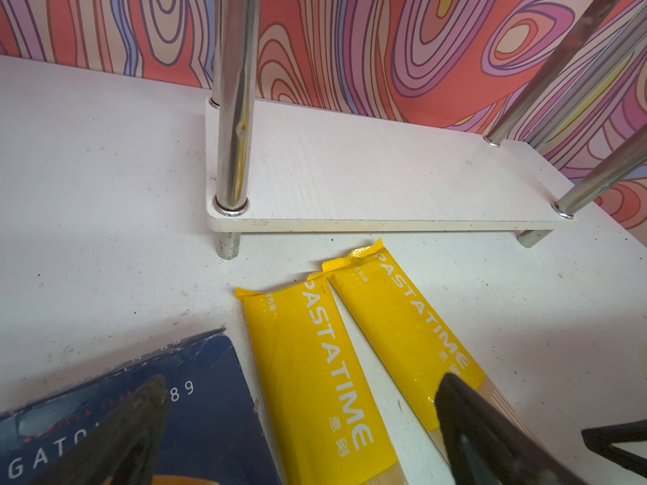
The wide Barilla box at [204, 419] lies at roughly 14 cm from the camera.
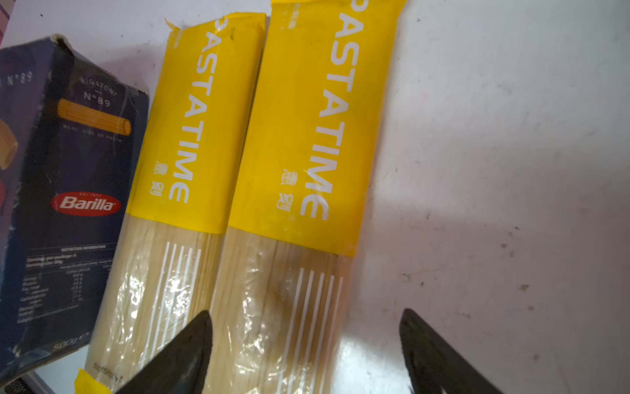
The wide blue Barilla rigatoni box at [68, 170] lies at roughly 15 cm from the camera.
